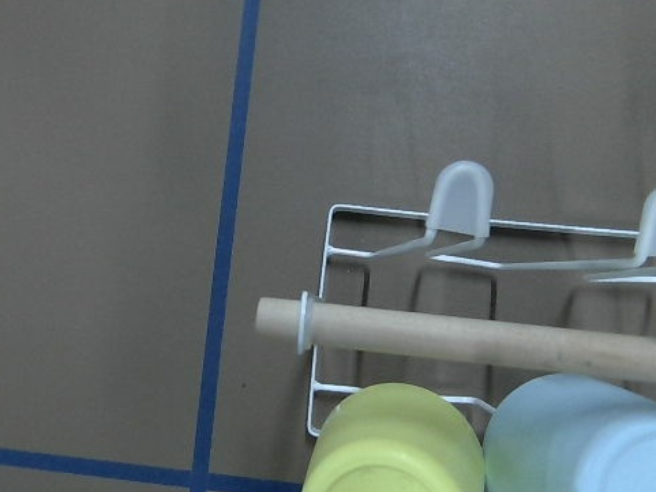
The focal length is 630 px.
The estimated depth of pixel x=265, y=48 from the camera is 38.9 centimetres.
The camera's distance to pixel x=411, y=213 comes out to 36.8 centimetres.
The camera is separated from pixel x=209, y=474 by 36.1 centimetres.
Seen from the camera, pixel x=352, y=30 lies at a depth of 38.8 centimetres.
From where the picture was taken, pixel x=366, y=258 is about 37.1 centimetres away.
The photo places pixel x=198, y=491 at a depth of 36.0 centimetres.
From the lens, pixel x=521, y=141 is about 37.7 centimetres away.
